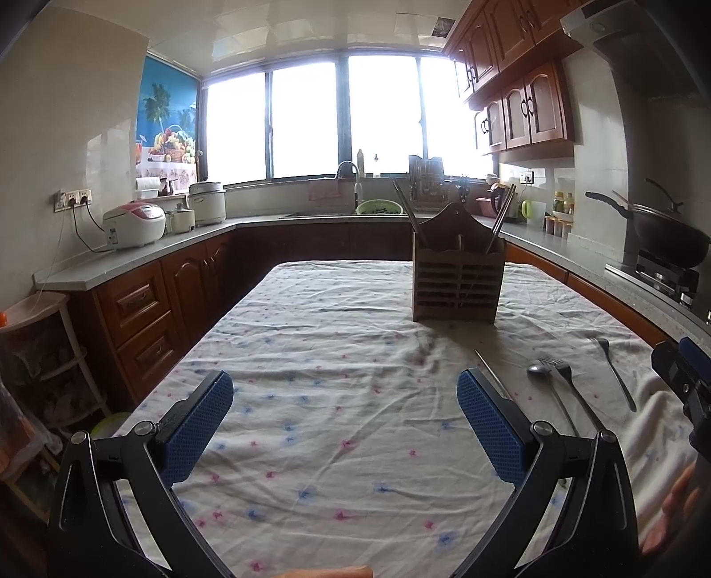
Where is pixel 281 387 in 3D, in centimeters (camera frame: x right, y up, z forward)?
(-6.6, -10.5, 28.3)

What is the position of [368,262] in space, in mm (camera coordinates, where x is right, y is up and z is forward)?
(71, 80, 744)

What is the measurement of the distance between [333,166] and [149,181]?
1.463 meters

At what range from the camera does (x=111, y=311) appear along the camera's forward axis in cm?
68.2

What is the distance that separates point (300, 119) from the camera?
2022 millimetres

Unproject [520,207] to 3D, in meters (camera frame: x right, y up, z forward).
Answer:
(1.155, 0.545, 1.448)

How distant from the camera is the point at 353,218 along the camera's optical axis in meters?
1.523

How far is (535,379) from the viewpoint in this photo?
0.845 feet

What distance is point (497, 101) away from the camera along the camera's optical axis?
49.27 inches

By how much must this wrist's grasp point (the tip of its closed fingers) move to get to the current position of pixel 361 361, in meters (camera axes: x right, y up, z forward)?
(0.024, -0.051, 0.199)

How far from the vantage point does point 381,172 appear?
6.845ft

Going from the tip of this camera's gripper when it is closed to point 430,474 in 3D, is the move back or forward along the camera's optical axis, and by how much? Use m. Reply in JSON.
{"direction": "forward", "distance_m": 0.042}

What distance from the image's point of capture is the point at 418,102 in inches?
73.55

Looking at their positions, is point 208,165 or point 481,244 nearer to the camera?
point 481,244

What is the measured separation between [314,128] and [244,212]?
3.068 feet

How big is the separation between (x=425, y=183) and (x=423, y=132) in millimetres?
612

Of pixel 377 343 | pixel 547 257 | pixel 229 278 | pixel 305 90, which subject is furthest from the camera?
pixel 305 90

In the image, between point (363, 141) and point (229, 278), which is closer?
point (229, 278)

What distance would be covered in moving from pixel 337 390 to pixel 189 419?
0.221 m

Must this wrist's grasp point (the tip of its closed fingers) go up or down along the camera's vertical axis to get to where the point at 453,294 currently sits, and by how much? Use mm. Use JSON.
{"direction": "up", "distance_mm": 31}

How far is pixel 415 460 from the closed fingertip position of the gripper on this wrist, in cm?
13.3

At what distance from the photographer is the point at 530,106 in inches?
35.94

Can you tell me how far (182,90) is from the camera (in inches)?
62.66

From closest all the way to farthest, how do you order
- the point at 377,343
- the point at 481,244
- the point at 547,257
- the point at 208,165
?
the point at 377,343 → the point at 481,244 → the point at 547,257 → the point at 208,165

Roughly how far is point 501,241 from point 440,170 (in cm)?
169.1

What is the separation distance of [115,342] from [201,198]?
119.0 centimetres
